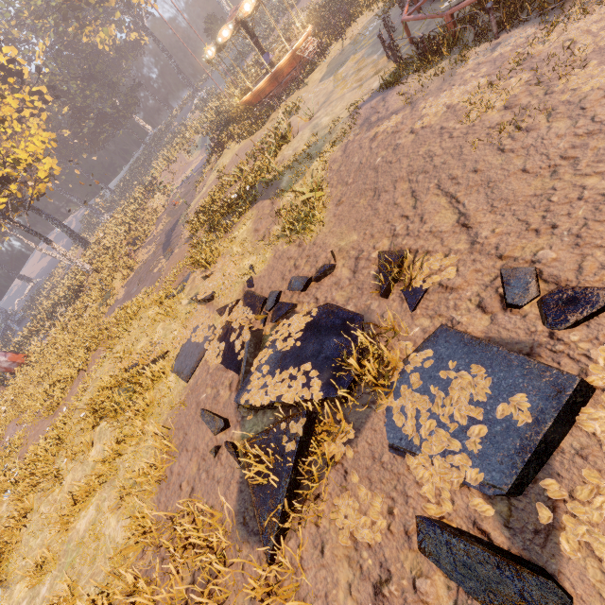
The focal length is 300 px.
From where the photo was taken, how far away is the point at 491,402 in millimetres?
3225

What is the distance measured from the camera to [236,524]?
4.53 m

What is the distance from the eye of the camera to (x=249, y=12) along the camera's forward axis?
1975 cm

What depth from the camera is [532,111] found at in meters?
4.96

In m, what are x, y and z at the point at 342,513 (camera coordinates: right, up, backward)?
(0.49, -2.55, -3.65)

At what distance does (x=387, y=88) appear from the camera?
944 cm

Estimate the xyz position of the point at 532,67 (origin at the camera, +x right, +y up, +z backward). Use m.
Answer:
(4.24, 4.32, -5.57)

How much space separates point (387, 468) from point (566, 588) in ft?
5.48

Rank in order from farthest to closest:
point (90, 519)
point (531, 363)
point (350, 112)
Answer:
point (350, 112)
point (90, 519)
point (531, 363)

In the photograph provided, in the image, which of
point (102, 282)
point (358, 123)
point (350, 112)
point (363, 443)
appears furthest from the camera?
point (102, 282)

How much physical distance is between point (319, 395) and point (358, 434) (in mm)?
810

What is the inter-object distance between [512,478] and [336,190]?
7473mm

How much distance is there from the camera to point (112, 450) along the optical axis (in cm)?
785

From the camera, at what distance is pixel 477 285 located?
4219 mm

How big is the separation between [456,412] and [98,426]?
9.92 meters

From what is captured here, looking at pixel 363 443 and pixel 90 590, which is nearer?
pixel 363 443

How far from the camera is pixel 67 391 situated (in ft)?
43.0

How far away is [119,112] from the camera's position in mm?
50188

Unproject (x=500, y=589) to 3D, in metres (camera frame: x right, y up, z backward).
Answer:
(1.63, -2.36, -2.49)

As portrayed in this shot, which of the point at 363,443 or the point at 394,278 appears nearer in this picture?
the point at 363,443

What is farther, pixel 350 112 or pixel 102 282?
pixel 102 282

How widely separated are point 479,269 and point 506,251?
405 millimetres

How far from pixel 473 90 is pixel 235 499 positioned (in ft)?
29.7
